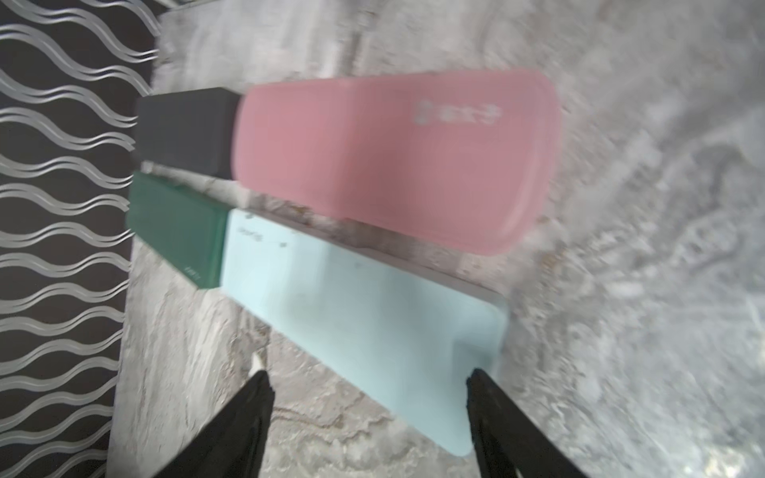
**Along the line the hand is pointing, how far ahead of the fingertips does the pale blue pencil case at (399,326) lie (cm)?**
3.3

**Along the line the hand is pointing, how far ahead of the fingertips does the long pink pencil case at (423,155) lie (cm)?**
6.9

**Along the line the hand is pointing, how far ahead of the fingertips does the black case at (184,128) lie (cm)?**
19.8

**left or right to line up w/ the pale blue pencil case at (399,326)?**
right

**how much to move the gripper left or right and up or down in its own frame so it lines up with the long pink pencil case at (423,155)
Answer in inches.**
0.9 right / 2.4 up

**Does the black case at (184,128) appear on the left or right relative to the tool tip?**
left

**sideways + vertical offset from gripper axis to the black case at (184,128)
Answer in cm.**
17.5 left / 6.0 up

